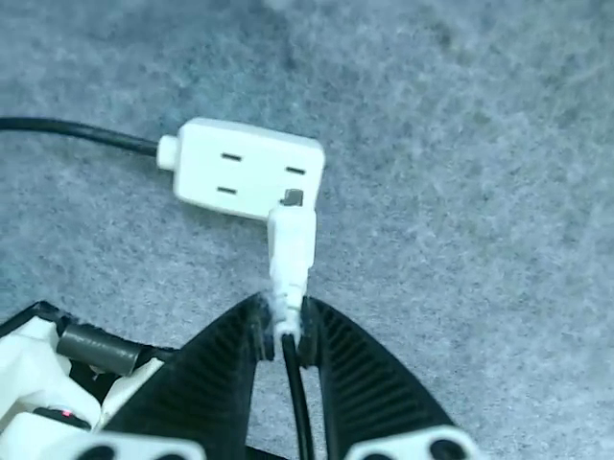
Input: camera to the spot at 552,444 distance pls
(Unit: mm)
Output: 236
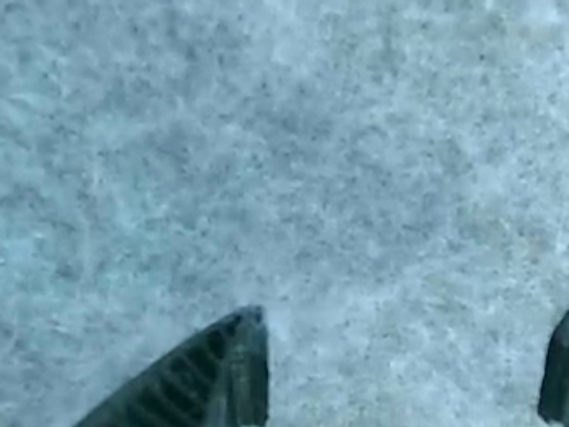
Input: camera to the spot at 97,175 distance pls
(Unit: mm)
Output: 142
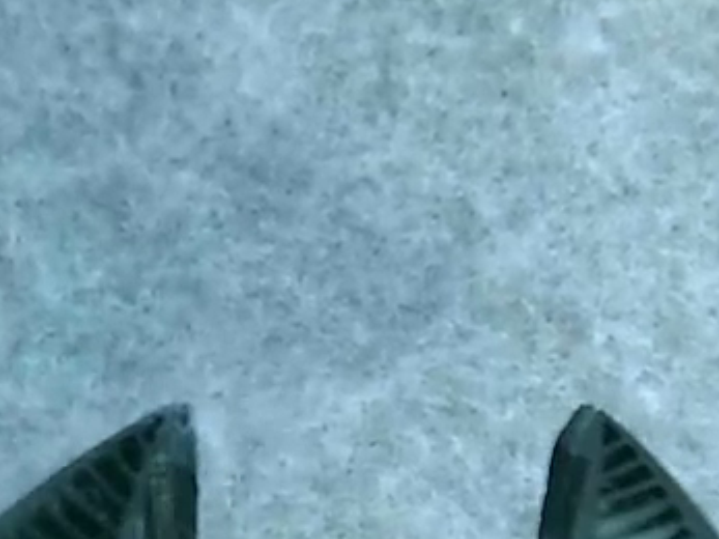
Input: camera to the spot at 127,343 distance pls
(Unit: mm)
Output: 138
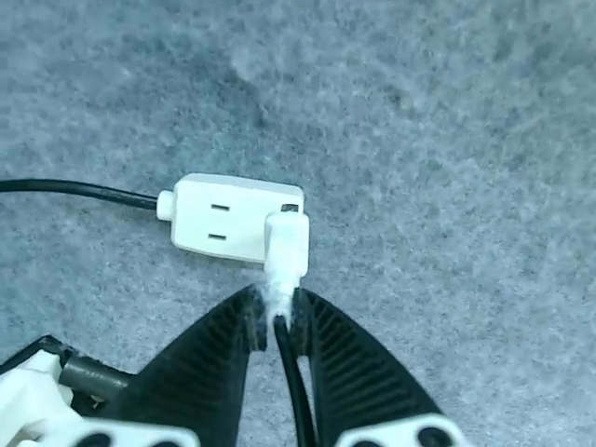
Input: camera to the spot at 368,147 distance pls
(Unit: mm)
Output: 167
